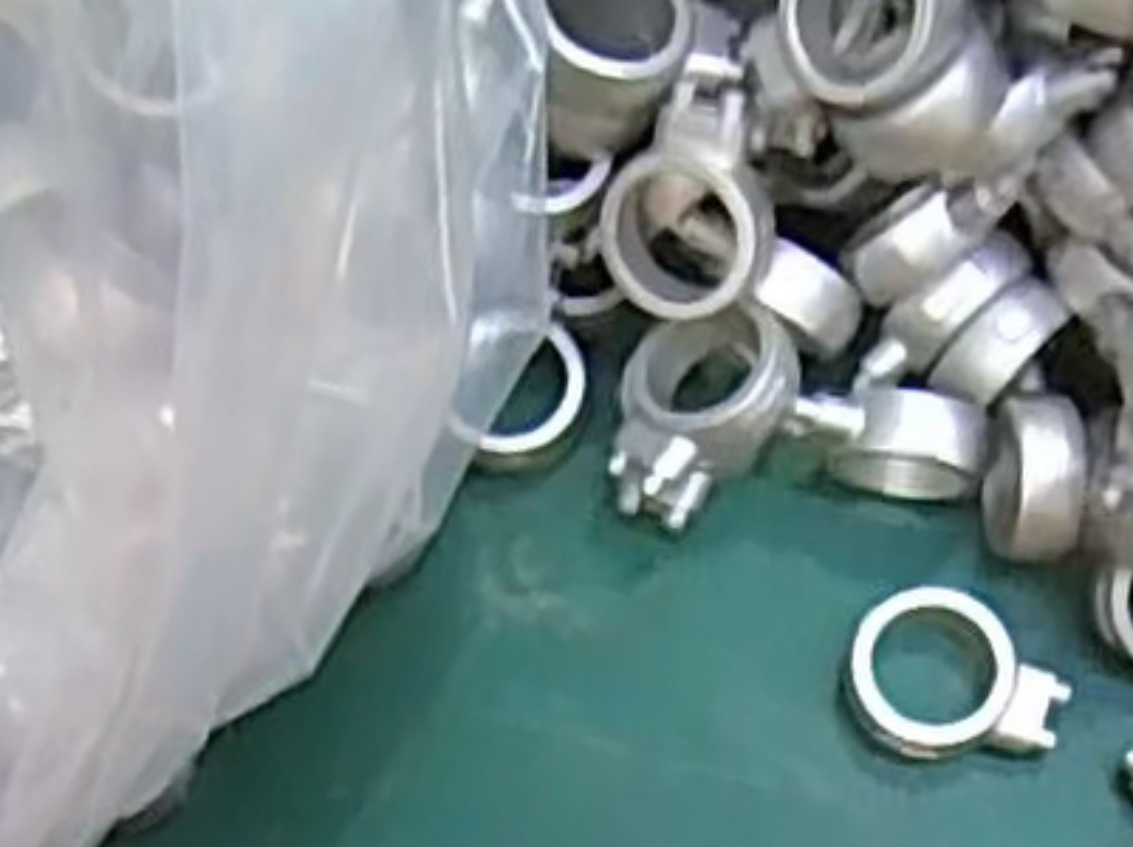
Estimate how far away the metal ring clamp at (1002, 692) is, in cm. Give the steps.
Edges: (841, 684), (1070, 685)
Physical span ≈ 3.6 cm
Apparent span = √((1070 − 841)² + (685 − 684)²) = 229 px
Focal length ≈ 1940 px
Distance = focal length × physical span ÷ apparent span = 1940 × 3.6 ÷ 229 = 30.5 cm
